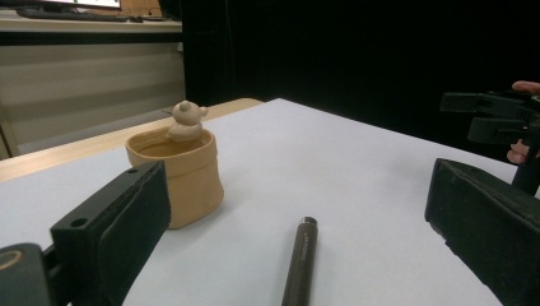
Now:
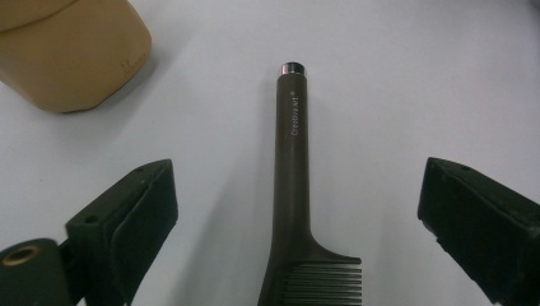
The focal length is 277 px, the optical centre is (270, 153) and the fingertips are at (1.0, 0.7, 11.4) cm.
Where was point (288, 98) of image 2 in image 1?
[302, 237]
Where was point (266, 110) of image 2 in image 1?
[288, 247]
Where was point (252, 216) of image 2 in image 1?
out of view
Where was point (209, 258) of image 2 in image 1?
out of view
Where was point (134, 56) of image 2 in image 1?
[212, 202]
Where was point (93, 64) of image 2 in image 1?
[191, 201]
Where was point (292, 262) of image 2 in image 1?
out of view
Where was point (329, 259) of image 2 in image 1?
out of view
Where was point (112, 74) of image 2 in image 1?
[197, 210]
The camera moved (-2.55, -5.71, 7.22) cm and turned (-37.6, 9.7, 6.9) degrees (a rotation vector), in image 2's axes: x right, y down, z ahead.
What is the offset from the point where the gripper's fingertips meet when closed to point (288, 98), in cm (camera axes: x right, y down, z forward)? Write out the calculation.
Match in image 1: (302, 237)
Lens distortion: small
With the camera's turn undone = (302, 237) rotated by (37.6, -9.7, -6.9) degrees = (252, 47)
Parallax in y = 47 − 98 = -51 px
Pixels from centre = 47 − 153 = -106 px
Depth = (focal length × move down − pixels from centre × move ahead) ÷ parallax = (277 × (-5.71) − (-106) × 7.22) ÷ (-51) = (-1581.67 − (-765.32)) ÷ (-51) = -816.35 ÷ (-51) = 16.0 cm
Right of the camera = (x − centre x) × depth ÷ focal length = (288 − 270) × 16.0 ÷ 277 = 1.0 cm
Down from the camera = (y − centre y) × depth ÷ focal length = (98 − 153) × 16.0 ÷ 277 = -3.2 cm
Offset = (right, down, depth) − fingertips = (1.0, -3.2, 16.0) − (1.0, 0.7, 11.4) = (0.0, -3.9, 4.6) cm
Between the fingers? no
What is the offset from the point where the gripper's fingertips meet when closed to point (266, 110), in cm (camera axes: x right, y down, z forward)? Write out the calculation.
Match in image 1: (288, 247)
Lens distortion: small
With the camera's turn undone = (288, 247) rotated by (37.6, -9.7, -6.9) degrees = (239, 58)
Parallax in y = 58 − 110 = -52 px
Pixels from centre = 58 − 153 = -95 px
Depth = (focal length × move down − pixels from centre × move ahead) ÷ parallax = (277 × (-5.71) − (-95) × 7.22) ÷ (-52) = (-1581.67 − (-685.9)) ÷ (-52) = -895.77 ÷ (-52) = 17.2 cm
Right of the camera = (x − centre x) × depth ÷ focal length = (266 − 270) × 17.2 ÷ 277 = -0.2 cm
Down from the camera = (y − centre y) × depth ÷ focal length = (110 − 153) × 17.2 ÷ 277 = -2.7 cm
Offset = (right, down, depth) − fingertips = (-0.2, -2.7, 17.2) − (1.0, 0.7, 11.4) = (-1.2, -3.4, 5.8) cm
Between the fingers? no
